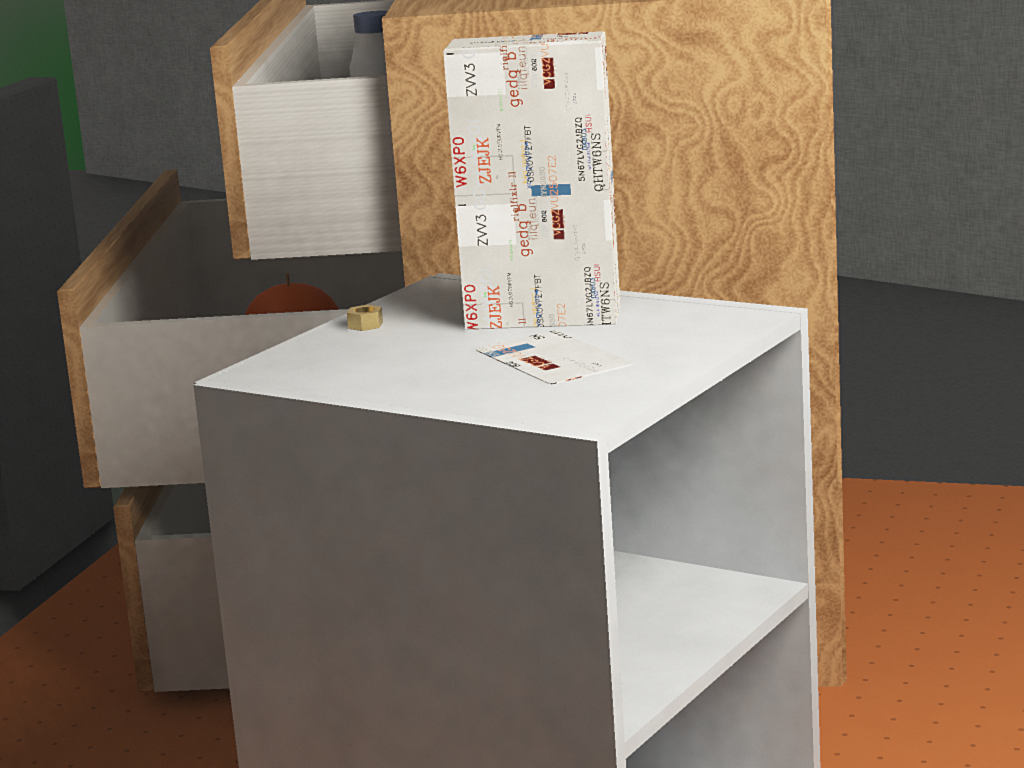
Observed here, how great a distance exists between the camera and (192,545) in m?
1.592

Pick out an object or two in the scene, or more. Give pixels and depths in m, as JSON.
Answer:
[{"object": "card", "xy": [553, 357], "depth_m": 1.215}]

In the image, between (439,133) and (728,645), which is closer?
(728,645)

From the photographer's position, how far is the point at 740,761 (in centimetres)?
138.5

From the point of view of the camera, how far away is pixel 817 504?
60.74 inches

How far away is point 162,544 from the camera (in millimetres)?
1592

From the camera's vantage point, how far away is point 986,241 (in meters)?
4.942

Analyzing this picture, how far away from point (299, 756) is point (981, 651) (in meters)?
0.601

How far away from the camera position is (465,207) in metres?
1.258

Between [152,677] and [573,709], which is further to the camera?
[152,677]

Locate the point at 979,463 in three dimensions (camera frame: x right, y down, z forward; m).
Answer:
(0.851, 0.145, 3.953)

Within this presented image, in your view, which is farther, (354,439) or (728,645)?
(728,645)

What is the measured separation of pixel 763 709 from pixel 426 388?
341mm

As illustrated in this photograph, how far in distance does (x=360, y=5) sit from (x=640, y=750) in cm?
73.6

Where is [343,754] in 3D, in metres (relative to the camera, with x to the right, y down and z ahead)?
(-0.096, 0.211, 1.236)

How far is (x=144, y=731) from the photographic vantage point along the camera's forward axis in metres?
1.593

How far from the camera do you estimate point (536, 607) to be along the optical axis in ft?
3.704

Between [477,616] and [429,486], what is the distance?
7.4 centimetres
